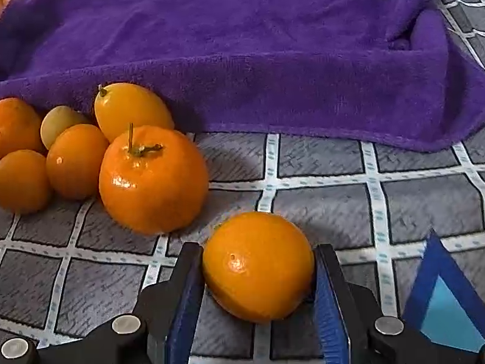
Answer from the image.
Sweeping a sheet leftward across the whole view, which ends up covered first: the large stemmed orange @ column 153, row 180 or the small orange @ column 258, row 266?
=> the small orange
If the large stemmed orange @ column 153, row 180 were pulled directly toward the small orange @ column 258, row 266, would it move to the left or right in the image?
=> right
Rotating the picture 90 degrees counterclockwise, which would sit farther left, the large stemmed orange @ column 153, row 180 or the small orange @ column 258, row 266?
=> the large stemmed orange
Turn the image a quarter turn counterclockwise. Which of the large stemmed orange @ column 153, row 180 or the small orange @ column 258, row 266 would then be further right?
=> the small orange
